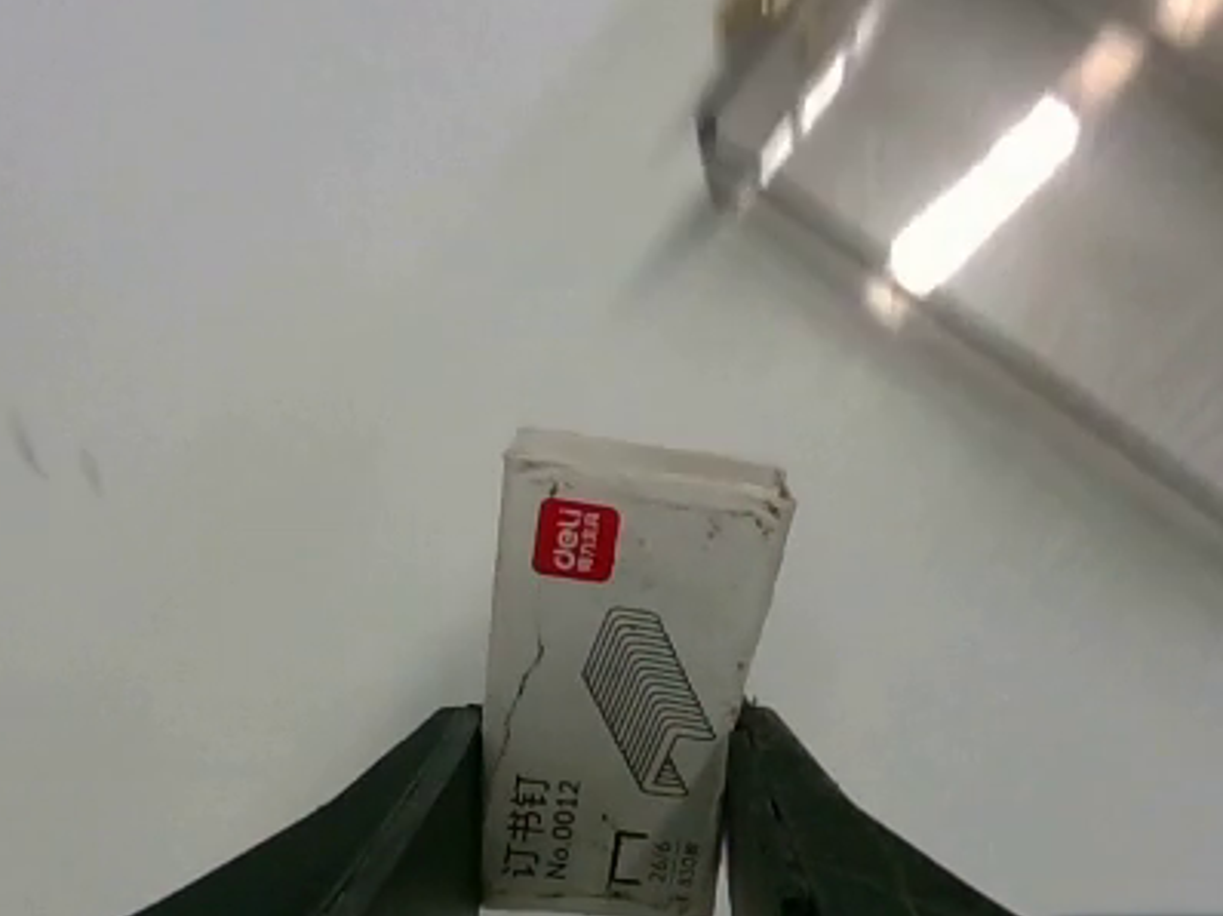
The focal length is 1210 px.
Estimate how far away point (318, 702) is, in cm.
26.4
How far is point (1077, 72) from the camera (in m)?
0.234
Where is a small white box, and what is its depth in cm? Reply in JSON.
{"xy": [643, 551], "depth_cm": 12.1}
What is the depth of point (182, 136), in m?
0.250
